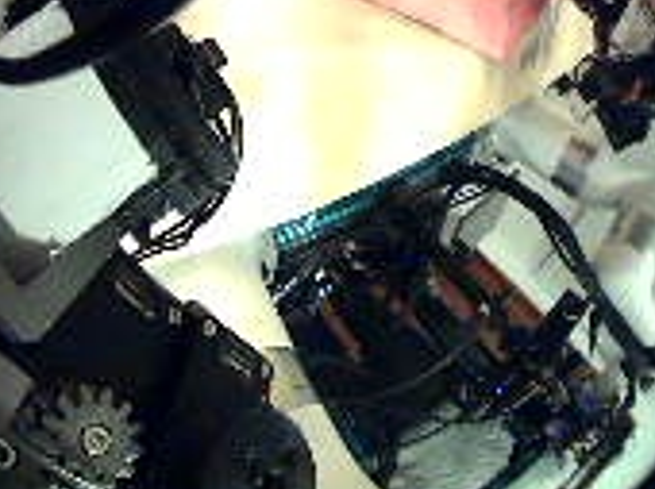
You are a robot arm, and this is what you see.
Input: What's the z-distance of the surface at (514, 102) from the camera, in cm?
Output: ~31.1 centimeters
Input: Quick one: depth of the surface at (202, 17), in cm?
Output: ~8.8 centimeters
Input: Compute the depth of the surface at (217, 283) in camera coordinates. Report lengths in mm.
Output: ~213 millimeters
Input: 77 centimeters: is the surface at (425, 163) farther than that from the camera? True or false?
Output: false
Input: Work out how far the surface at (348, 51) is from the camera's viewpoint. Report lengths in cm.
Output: ~14.0 centimeters
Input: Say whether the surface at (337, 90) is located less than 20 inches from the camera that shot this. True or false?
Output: true
